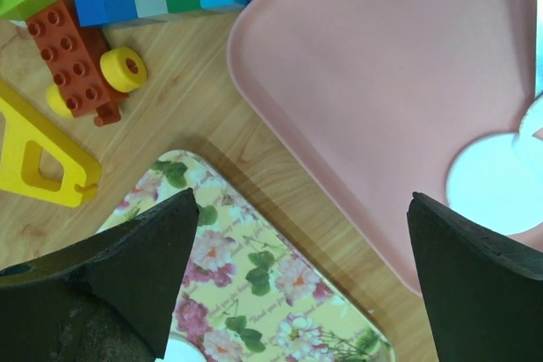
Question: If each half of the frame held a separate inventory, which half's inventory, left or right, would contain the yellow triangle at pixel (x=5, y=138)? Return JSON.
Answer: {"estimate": "left"}

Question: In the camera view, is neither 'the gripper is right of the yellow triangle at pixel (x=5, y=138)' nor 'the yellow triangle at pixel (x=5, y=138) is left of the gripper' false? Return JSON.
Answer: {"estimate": "yes"}

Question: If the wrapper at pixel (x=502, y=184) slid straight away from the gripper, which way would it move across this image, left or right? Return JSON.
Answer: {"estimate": "right"}

